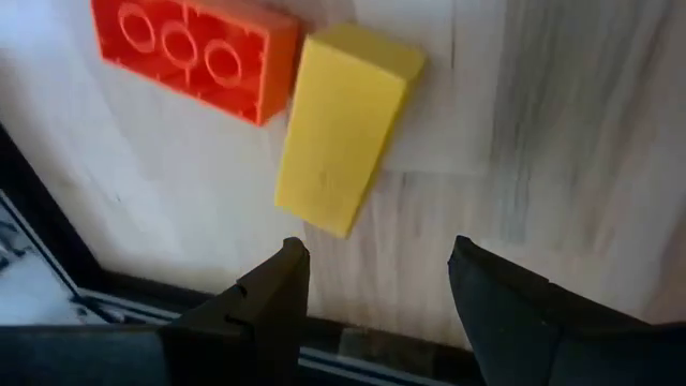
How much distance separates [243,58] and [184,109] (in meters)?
0.06

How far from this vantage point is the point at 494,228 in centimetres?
13.5

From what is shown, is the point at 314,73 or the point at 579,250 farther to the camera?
the point at 579,250

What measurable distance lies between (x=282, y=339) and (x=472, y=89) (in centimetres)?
9.0

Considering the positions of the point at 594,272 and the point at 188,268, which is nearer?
the point at 594,272

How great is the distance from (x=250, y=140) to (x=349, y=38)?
0.07 metres

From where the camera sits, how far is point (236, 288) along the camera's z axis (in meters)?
0.07

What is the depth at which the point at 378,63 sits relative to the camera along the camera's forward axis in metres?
0.09

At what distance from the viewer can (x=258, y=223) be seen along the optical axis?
178 millimetres

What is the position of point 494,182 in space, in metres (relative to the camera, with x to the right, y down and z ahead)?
(0.053, -0.005, 0.124)

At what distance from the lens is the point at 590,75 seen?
0.315ft

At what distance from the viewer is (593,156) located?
108 mm

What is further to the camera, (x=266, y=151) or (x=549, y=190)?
(x=266, y=151)

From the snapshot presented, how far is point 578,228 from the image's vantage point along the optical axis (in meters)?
0.12

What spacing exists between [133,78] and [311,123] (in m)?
0.10

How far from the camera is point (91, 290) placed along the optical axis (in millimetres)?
264

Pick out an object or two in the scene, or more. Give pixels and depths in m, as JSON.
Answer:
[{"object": "yellow block", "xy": [343, 128], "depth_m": 0.100}, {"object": "orange block", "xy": [193, 54], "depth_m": 0.112}]

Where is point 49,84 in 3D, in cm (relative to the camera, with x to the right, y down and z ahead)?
(-14.5, -5.5, 16.8)
